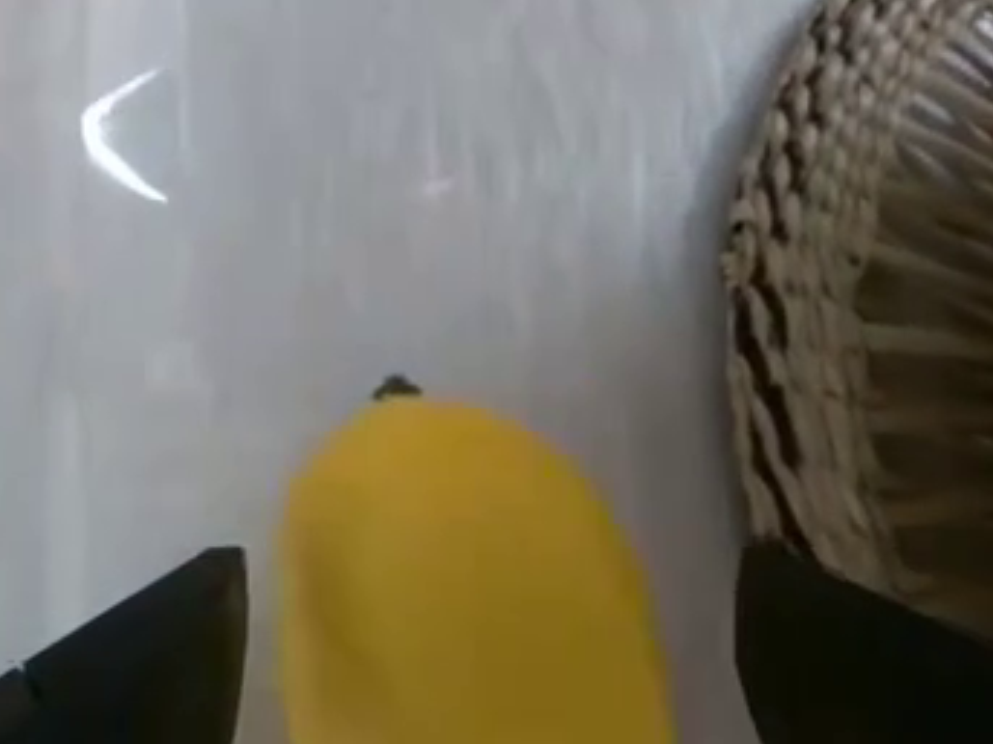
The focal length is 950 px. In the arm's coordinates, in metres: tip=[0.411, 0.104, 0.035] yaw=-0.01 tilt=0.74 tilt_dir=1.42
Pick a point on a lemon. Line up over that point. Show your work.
Lemon: at (470, 655)
Going straight down, the gripper lands at: (512, 596)
Gap right in the image ≈ -0.005 m
Gap up in the image ≈ -0.007 m
Image right, in the arm's axes = (cos(yaw), sin(yaw)) = (cos(-0.01), sin(-0.01)) = (1.000, -0.010)
Image up, in the arm's axes = (-sin(yaw), cos(yaw)) = (0.010, 1.000)
Move = gap right × image right + gap up × image up = -0.005 × (1.000, -0.010) + (-0.007) × (0.010, 1.000) = (-0.005, -0.007) m
Goal = tip + move = (0.411, 0.104) + (-0.005, -0.007) = (0.406, 0.097) m
Distance to move = √((-0.005)² + (-0.007)²) = 0.009 m
Lined up before moving (within 0.02 m)? 0.009 < 0.02, so yes
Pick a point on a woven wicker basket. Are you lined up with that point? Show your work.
Woven wicker basket: at (881, 195)
Going straight down, the gripper lands at: (512, 596)
Gap right in the image ≈ 0.085 m
Gap up in the image ≈ 0.090 m
Image right, in the arm's axes = (cos(yaw), sin(yaw)) = (cos(-0.01), sin(-0.01)) = (1.000, -0.010)
Image up, in the arm's axes = (-sin(yaw), cos(yaw)) = (0.010, 1.000)
Move = gap right × image right + gap up × image up = 0.085 × (1.000, -0.010) + 0.090 × (0.010, 1.000) = (0.086, 0.089) m
Goal = tip + move = (0.411, 0.104) + (0.086, 0.089) = (0.497, 0.193) m
Distance to move = √(0.086² + 0.089²) = 0.124 m
Lined up (within 0.02 m)? 0.124 ≥ 0.02, so no
